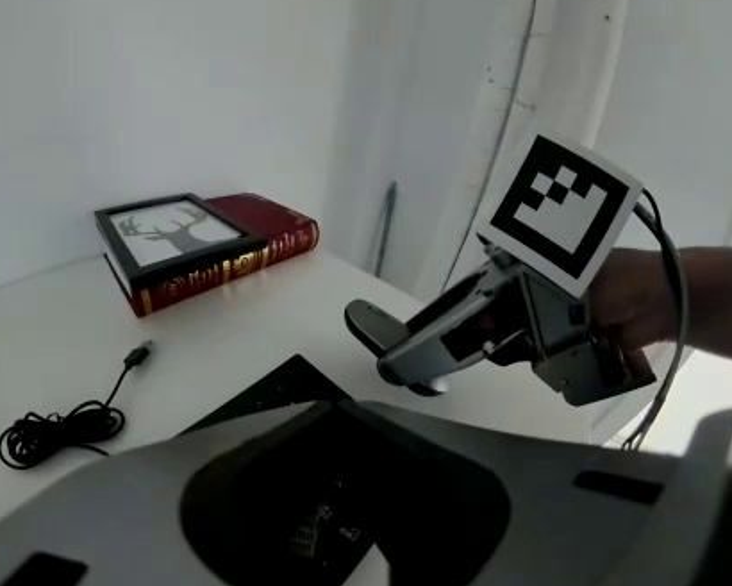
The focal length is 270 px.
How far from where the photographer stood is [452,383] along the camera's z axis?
0.843 feet

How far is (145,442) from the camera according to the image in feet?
0.454

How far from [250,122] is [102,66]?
243 millimetres

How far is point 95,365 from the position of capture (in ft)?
0.529

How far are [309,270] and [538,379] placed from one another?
31.3 centimetres

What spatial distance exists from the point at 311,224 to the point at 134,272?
25.1cm

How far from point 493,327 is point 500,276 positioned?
31 millimetres

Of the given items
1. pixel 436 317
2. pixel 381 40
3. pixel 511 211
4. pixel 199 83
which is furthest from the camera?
pixel 381 40

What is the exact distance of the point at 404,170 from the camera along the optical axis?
2.704 feet

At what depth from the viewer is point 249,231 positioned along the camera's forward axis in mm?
289

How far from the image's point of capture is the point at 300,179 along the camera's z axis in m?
0.538

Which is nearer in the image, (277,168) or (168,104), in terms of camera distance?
(168,104)

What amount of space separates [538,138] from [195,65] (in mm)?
416

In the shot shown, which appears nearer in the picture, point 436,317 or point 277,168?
point 436,317

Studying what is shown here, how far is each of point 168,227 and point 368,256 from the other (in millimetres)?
779

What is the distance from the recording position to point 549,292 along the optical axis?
0.124 meters

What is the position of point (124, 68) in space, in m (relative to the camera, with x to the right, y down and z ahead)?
(-0.283, -0.265, 0.177)

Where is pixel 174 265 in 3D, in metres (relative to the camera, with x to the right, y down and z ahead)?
(-0.171, -0.022, 0.204)

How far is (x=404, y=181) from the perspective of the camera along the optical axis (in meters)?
0.842

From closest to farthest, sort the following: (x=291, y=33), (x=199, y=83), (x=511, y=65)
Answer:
1. (x=199, y=83)
2. (x=291, y=33)
3. (x=511, y=65)

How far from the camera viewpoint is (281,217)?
378 millimetres

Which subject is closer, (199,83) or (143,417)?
(143,417)

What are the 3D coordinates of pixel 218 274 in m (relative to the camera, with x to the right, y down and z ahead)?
(-0.166, -0.019, 0.276)
